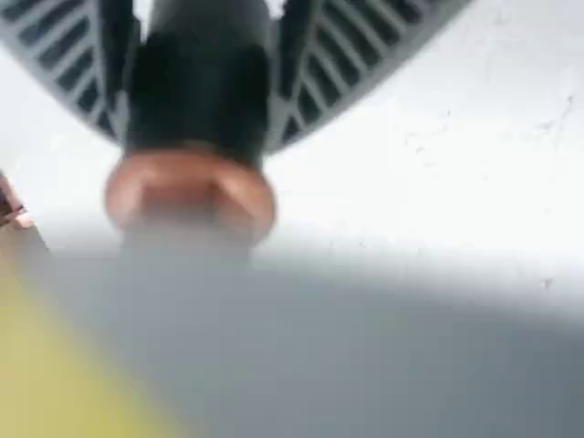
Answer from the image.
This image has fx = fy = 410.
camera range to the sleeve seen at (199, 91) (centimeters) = 10
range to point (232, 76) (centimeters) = 10
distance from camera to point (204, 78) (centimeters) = 10
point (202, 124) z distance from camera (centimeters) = 10
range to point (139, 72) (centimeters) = 10
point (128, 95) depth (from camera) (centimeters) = 10
